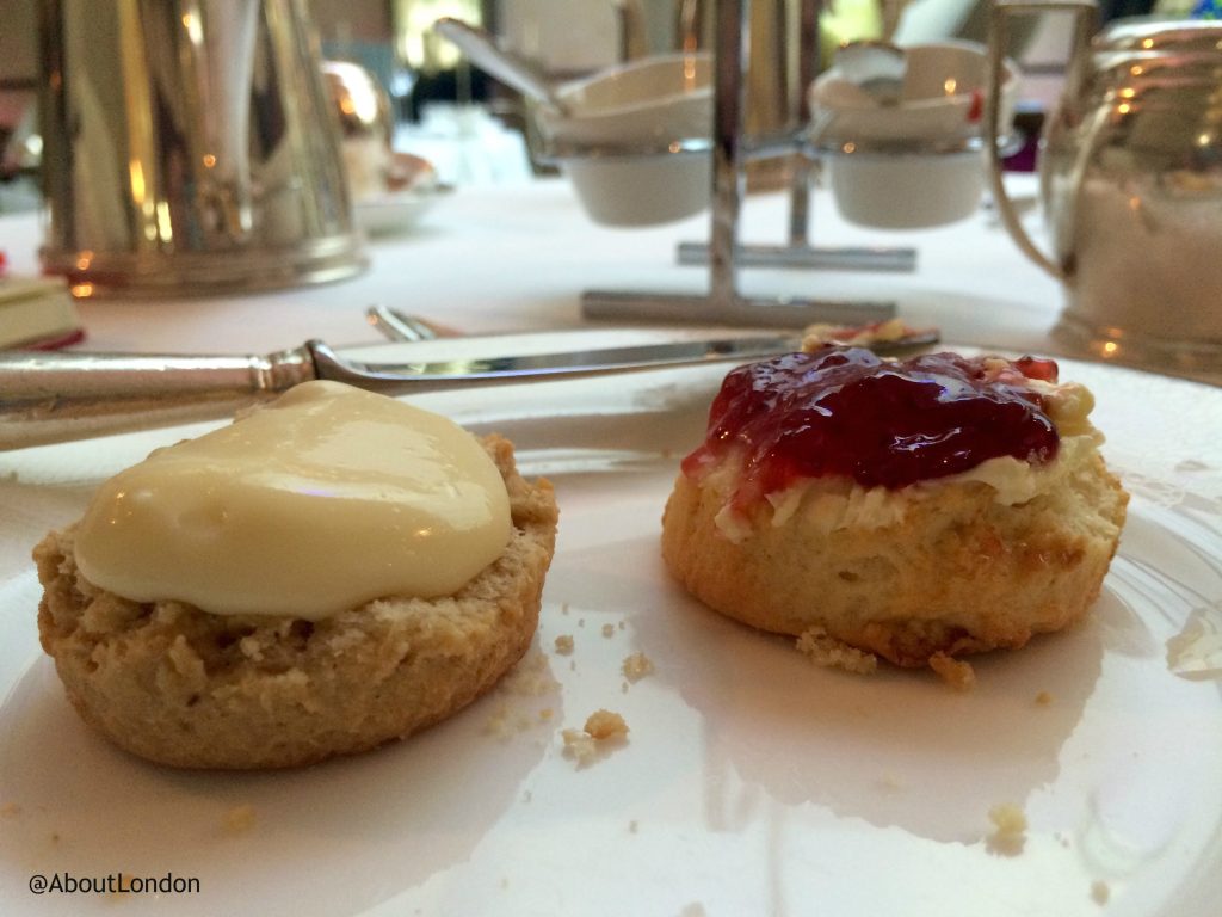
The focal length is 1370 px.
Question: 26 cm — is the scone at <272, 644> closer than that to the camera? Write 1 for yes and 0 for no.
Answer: 1

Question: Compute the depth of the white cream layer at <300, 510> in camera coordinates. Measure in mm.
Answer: The depth is 154 mm.

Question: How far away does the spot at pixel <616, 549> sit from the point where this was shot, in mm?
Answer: Close to 207 mm.

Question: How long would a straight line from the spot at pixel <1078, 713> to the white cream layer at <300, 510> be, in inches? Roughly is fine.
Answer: approx 4 in

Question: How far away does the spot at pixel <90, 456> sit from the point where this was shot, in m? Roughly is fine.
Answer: Depth: 0.22 m.

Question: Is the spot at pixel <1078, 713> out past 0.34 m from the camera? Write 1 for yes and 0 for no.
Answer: 0

